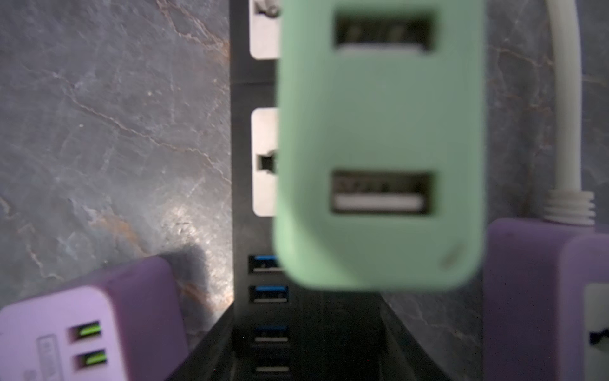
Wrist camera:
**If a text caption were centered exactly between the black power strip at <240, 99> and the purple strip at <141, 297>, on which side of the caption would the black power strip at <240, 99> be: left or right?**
right

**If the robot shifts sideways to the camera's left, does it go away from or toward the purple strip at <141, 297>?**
toward

